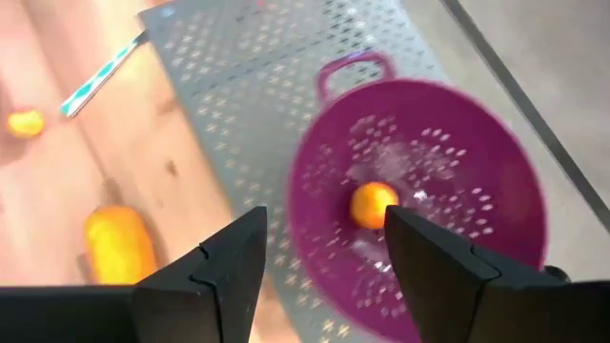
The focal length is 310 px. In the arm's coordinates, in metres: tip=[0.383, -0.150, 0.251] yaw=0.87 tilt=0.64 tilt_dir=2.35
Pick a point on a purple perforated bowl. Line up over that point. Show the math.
Purple perforated bowl: at (403, 133)
Spot straight below the gripper: (313, 237)
Gap right in the picture ≈ 0.067 m
Gap up in the picture ≈ 0.075 m
Picture right, in the arm's axes = (cos(yaw), sin(yaw)) = (cos(0.87), sin(0.87)) = (0.645, 0.764)
Picture up, in the arm's axes = (-sin(yaw), cos(yaw)) = (-0.764, 0.645)
Move = gap right · picture right + gap up · picture up = 0.067 · (0.645, 0.764) + 0.075 · (-0.764, 0.645) = (-0.014, 0.100) m
Target = tip + move = (0.383, -0.150) + (-0.014, 0.100) = (0.369, -0.050) m
Length of the move = √((-0.014)² + 0.100²) = 0.101 m
Lined up to begin with (within 0.02 m)? 0.101 ≥ 0.02, so no
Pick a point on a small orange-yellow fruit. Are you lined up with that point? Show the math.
Small orange-yellow fruit: at (24, 122)
Spot straight below the gripper: (313, 237)
Gap right in the picture ≈ -0.299 m
Gap up in the picture ≈ 0.126 m
Picture right, in the arm's axes = (cos(yaw), sin(yaw)) = (cos(0.87), sin(0.87)) = (0.645, 0.764)
Picture up, in the arm's axes = (-sin(yaw), cos(yaw)) = (-0.764, 0.645)
Move = gap right · picture right + gap up · picture up = -0.299 · (0.645, 0.764) + 0.126 · (-0.764, 0.645) = (-0.289, -0.147) m
Target = tip + move = (0.383, -0.150) + (-0.289, -0.147) = (0.094, -0.297) m
Length of the move = √((-0.289)² + (-0.147)²) = 0.324 m
Lined up (within 0.02 m)? 0.324 ≥ 0.02, so no
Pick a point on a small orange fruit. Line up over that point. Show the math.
Small orange fruit: at (374, 196)
Spot straight below the gripper: (313, 237)
Gap right in the picture ≈ 0.042 m
Gap up in the picture ≈ 0.028 m
Picture right, in the arm's axes = (cos(yaw), sin(yaw)) = (cos(0.87), sin(0.87)) = (0.645, 0.764)
Picture up, in the arm's axes = (-sin(yaw), cos(yaw)) = (-0.764, 0.645)
Move = gap right · picture right + gap up · picture up = 0.042 · (0.645, 0.764) + 0.028 · (-0.764, 0.645) = (0.006, 0.050) m
Target = tip + move = (0.383, -0.150) + (0.006, 0.050) = (0.389, -0.100) m
Length of the move = √(0.006² + 0.050²) = 0.050 m
Lined up to begin with (within 0.02 m)? 0.050 ≥ 0.02, so no
